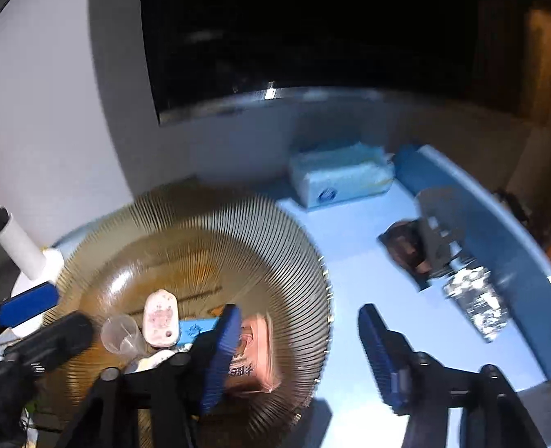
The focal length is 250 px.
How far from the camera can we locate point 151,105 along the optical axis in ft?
0.853

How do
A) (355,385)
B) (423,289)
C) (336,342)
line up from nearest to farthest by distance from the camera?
(355,385)
(336,342)
(423,289)

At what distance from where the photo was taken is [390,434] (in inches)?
5.34

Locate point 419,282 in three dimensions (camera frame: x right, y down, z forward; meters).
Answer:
(0.159, 0.063, 0.242)

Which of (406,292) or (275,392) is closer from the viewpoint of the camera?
(275,392)

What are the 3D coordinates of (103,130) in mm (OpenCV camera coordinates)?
(-223, -123, 253)

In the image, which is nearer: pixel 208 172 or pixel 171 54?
pixel 171 54

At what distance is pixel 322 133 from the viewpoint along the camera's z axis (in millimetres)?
360

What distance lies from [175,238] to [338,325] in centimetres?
20.3

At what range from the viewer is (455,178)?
0.259 metres

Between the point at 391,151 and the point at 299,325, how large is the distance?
1.207ft

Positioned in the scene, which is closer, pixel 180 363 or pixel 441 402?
pixel 441 402

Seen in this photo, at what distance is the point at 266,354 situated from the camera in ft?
0.543

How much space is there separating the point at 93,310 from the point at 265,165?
301 millimetres

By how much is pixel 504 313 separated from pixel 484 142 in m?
0.512

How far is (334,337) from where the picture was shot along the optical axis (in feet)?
0.690

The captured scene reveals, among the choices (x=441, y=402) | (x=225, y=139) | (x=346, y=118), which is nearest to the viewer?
(x=441, y=402)

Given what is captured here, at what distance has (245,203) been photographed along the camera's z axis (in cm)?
25.0

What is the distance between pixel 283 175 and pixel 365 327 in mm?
315

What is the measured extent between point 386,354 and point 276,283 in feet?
0.580

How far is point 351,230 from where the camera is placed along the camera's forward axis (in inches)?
12.04

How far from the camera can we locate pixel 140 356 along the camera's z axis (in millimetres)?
187

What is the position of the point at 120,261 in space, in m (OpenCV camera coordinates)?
(-0.179, 0.039, 0.249)
